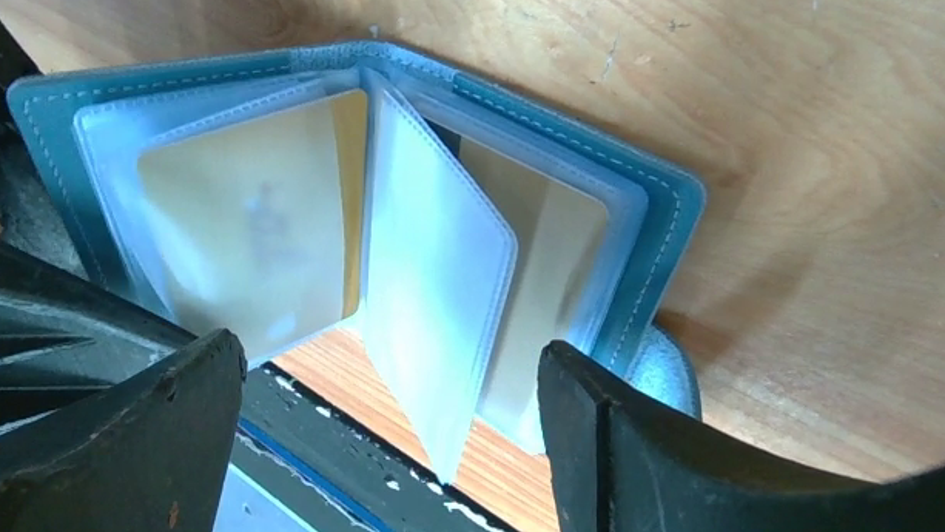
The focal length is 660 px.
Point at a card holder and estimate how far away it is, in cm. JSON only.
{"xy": [495, 235], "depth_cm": 12.8}
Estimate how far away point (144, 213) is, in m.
0.14
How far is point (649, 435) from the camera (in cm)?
8.4
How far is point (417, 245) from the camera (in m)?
0.15
